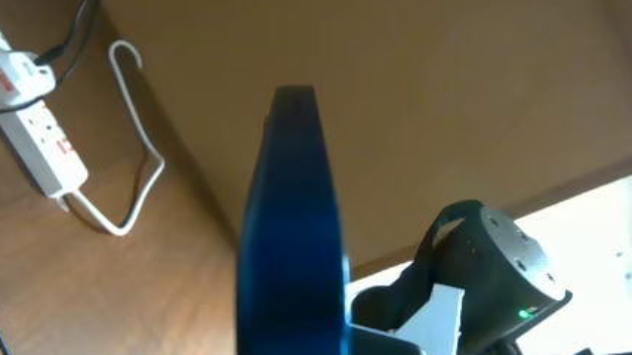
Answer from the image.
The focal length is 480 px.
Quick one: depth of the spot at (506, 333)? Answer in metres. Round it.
0.25 meters
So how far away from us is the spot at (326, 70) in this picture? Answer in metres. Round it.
0.88 meters
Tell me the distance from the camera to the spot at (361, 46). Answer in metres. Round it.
0.86 meters
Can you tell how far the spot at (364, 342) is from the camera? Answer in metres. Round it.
0.15 meters
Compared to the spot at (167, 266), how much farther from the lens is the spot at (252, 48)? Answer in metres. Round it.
0.22 meters
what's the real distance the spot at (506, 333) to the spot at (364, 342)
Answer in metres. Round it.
0.13 meters
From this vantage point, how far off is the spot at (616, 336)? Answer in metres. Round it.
2.28 meters
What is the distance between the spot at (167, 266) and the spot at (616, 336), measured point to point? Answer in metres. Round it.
2.38 meters
